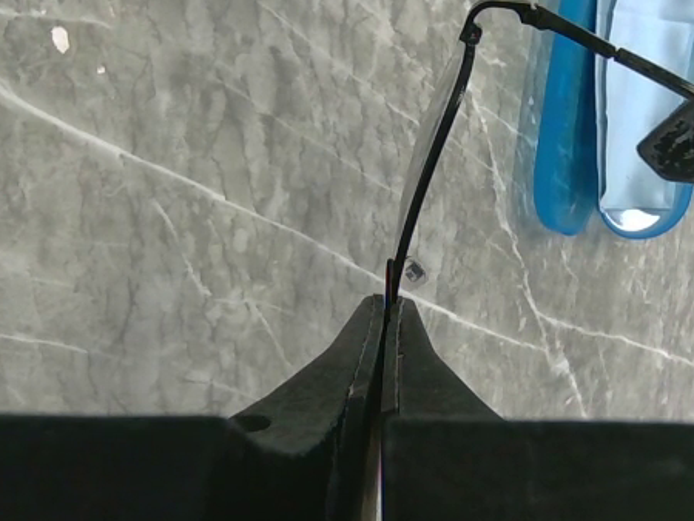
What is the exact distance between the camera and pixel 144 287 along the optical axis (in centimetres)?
24.9

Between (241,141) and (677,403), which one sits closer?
(241,141)

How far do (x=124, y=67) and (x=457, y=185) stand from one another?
166 millimetres

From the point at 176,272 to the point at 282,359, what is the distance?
6.6 cm

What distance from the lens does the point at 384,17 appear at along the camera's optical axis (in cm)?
27.0

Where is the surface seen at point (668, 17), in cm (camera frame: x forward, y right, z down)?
(33.0, 18.7, -14.2)

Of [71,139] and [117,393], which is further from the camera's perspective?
[117,393]

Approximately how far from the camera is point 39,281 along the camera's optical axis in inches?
9.06

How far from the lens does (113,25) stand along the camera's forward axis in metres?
0.220

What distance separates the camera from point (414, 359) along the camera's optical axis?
0.102m

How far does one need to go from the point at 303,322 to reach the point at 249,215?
0.059 meters

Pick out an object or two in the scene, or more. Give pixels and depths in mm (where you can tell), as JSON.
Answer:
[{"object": "blue case", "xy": [560, 105], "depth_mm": 328}, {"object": "table", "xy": [138, 105], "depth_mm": 231}, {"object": "sunglasses", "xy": [429, 151]}]

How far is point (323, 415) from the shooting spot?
0.080 metres

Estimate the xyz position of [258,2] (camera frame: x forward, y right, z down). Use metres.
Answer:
(0.242, -0.035, -0.103)

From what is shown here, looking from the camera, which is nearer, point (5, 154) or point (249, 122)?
point (5, 154)

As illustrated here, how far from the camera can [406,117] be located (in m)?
0.288

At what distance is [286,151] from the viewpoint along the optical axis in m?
0.263

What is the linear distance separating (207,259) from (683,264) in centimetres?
36.0
